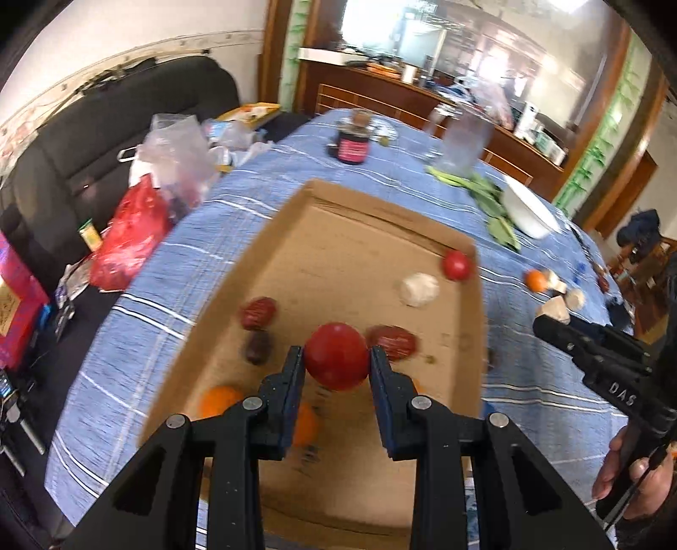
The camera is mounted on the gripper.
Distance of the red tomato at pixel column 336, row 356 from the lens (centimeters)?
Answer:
10.5 centimeters
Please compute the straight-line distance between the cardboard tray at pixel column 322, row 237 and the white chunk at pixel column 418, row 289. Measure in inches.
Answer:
4.5 inches
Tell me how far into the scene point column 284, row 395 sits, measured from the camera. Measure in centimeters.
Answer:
8.1 centimeters
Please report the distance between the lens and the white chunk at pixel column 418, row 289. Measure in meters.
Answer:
0.223 meters
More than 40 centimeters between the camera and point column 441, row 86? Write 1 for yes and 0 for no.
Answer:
1
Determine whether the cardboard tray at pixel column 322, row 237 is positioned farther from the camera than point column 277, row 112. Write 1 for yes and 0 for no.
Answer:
0
